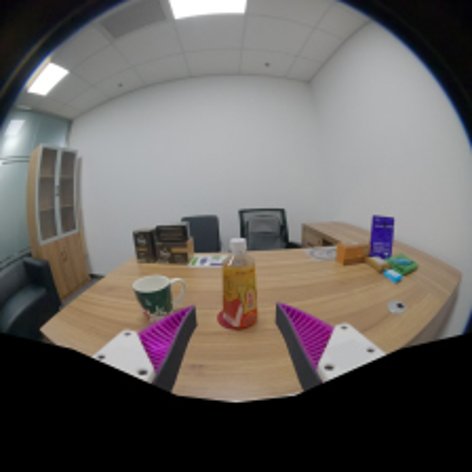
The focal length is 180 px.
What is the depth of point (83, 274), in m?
1.813
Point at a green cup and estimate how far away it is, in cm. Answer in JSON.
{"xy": [152, 296], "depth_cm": 33.1}
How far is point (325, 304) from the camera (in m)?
0.410
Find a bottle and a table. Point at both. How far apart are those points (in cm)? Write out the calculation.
Bottle: at (239, 287), depth ≈ 33.0 cm
Table: at (317, 291), depth ≈ 47.9 cm
Difference across the image ≈ 23.7 cm
Depth difference = 47.9 − 33.0 = 14.9 cm
Distance = √(difference across the image² + depth difference²) = √(23.7² + 14.9²) = 28.0 cm
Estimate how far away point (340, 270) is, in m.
0.601
